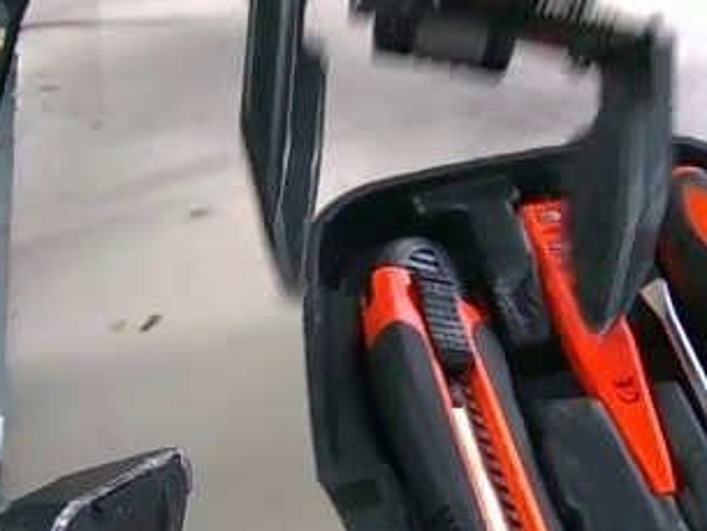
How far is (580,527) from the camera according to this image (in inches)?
7.79

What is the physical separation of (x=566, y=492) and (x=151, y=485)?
135mm

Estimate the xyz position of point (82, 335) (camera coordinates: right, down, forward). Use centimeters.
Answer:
(-8.1, 2.1, 28.2)

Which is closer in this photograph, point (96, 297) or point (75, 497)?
point (75, 497)

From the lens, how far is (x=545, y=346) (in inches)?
9.52

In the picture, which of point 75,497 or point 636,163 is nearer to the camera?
point 75,497

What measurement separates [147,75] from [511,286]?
0.636ft

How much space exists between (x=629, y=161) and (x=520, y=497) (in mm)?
82

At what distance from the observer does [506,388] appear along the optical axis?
22.7 centimetres

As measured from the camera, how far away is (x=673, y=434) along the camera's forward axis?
8.44 inches

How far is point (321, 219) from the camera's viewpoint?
0.870 ft

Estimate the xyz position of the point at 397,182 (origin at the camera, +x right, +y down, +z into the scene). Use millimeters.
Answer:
(13, -24, 274)

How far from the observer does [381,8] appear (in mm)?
218

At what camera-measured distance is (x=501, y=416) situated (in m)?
0.22

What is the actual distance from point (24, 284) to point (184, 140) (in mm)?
81

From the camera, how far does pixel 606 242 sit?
8.49 inches

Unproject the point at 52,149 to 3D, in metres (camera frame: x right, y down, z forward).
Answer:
(-0.109, -0.041, 0.351)

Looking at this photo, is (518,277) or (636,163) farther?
(518,277)

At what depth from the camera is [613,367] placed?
228 mm

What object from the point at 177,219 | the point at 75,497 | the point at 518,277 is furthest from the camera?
the point at 177,219

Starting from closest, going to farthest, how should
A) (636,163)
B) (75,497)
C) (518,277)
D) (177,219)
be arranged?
(75,497)
(636,163)
(518,277)
(177,219)

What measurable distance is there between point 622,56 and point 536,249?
0.06m

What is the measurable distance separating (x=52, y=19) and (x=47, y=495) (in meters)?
0.37
